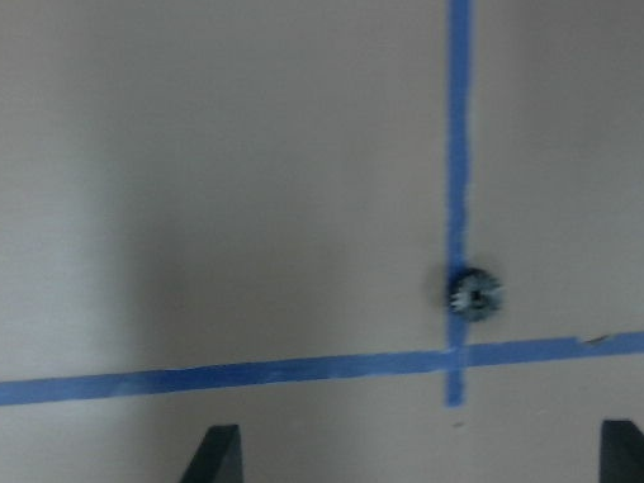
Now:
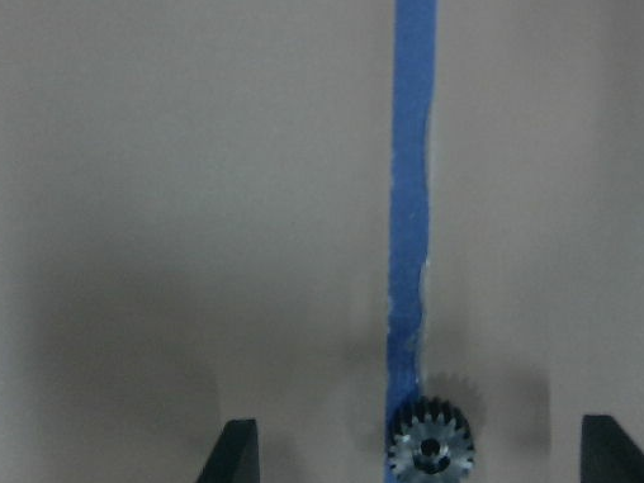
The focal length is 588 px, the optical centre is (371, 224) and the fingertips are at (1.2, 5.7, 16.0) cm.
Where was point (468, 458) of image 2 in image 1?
[498, 301]
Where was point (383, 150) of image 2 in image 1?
[440, 118]
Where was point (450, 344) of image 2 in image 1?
[484, 233]
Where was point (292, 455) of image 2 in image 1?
[387, 311]
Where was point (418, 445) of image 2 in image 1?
[469, 294]
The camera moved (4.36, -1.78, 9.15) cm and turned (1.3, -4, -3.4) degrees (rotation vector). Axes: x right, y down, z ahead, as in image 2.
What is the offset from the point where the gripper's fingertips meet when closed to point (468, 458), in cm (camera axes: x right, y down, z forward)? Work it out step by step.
Same point in image 1: (498, 301)
Lens distortion: small
Without the rotation = (498, 301) rotated by (-1.3, 4, 3.4) degrees = (537, 325)
Disparity in y = 325 - 458 = -133 px
Pixels from centre = 325 - 224 = 101 px
Depth = (focal length * move down - pixels from centre * move ahead) / disparity = (588 * (-1.78) - 101 * 9.15) / (-133) = (-1046.64 - 924.15) / (-133) = -1970.79 / (-133) = 14.8 cm
Right of the camera = (x - centre x) * depth / focal length = (468 - 371) * 14.8 / 588 = 2.4 cm
Down from the camera = (y - centre y) * depth / focal length = (458 - 224) * 14.8 / 588 = 5.9 cm
From the fingertips = (right, down, depth) - fingertips = (2.4, 5.9, 14.8) - (1.2, 5.7, 16.0) = (1.2, 0.2, -1.2) cm
Is that point where the fingertips would close? yes
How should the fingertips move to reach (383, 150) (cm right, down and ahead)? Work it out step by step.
Same point in image 1: (440, 118)
Lens distortion: small
Without the rotation = (440, 118) rotated by (-1.3, 4, 3.4) degrees = (488, 136)
Disparity in x = 488 - 383 = 105 px
Pixels from centre = 488 - 371 = 117 px
Depth = (focal length * move right - pixels from centre * move ahead) / disparity = (588 * 4.36 - 117 * 9.15) / 105 = (2563.68 - 1070.55) / 105 = 1493.13 / 105 = 14.2 cm
Right of the camera = (x - centre x) * depth / focal length = (383 - 371) * 14.2 / 588 = 0.3 cm
Down from the camera = (y - centre y) * depth / focal length = (150 - 224) * 14.2 / 588 = -1.8 cm
From the fingertips = (right, down, depth) - fingertips = (0.3, -1.8, 14.2) - (1.2, 5.7, 16.0) = (-0.9, -7.5, -1.8) cm
Is that point where the fingertips would close? no
